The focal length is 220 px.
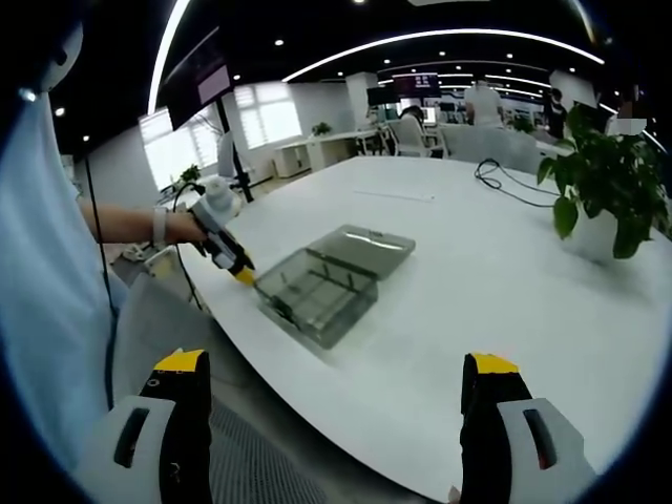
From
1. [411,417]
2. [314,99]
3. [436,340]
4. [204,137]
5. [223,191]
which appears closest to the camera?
[411,417]

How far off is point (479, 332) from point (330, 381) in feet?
0.64

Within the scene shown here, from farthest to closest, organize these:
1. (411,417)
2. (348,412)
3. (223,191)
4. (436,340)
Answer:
(223,191)
(436,340)
(348,412)
(411,417)

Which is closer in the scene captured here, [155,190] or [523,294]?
[523,294]

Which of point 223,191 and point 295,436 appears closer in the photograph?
point 295,436

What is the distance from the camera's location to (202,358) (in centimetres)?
8.7

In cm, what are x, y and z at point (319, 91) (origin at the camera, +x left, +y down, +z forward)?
(47.2, -456.1, 489.9)

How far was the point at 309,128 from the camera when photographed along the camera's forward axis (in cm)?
510.8

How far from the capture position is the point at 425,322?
0.869 feet

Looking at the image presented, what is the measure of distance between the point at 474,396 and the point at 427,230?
42.2 centimetres

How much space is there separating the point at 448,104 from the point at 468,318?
6.35 m

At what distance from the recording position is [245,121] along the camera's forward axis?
4092 millimetres

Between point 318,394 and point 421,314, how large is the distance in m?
0.17

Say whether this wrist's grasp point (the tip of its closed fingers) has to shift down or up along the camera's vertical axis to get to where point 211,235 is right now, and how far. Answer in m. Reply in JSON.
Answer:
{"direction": "up", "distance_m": 0.096}

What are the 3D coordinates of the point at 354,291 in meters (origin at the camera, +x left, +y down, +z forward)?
(-0.027, 0.053, 0.341)

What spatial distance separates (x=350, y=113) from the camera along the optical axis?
5.57 meters

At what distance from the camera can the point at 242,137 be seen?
13.719 feet

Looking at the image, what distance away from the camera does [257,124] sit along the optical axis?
430.9 centimetres

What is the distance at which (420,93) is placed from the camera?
2036 mm

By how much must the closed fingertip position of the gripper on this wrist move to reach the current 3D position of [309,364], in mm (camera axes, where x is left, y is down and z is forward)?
(38, 71, 123)

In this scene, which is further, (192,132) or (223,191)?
(192,132)

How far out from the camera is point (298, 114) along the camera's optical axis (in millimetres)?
4816

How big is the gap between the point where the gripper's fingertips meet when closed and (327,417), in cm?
12.4

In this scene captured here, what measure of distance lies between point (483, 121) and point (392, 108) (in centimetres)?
198.4

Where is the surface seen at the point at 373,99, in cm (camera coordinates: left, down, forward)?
(-61.4, -265.9, 302.8)

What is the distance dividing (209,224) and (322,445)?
1.122ft

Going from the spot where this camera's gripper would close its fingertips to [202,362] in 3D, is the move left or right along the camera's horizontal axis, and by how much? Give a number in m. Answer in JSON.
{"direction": "left", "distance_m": 0.070}
